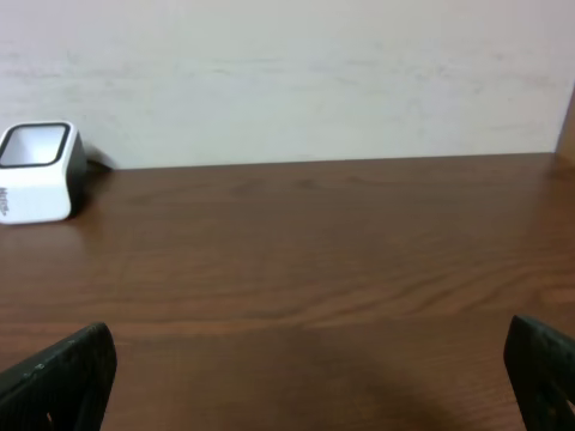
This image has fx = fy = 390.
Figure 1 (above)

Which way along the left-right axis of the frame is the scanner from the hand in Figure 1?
Left.

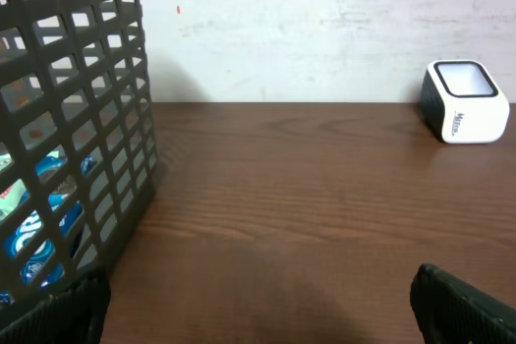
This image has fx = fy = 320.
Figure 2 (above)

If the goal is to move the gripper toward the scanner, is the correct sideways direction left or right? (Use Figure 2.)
Right.

